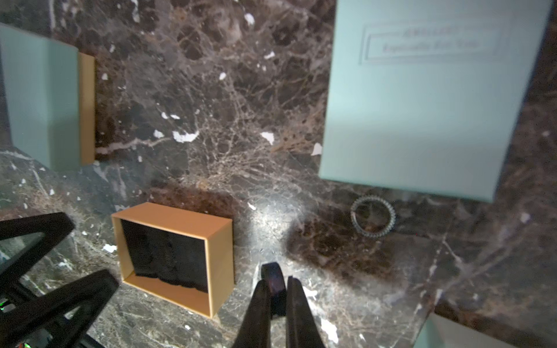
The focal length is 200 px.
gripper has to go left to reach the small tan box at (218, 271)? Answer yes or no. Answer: yes
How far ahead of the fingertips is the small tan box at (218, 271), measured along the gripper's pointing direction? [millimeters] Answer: Roughly 16 millimeters ahead of the tips.
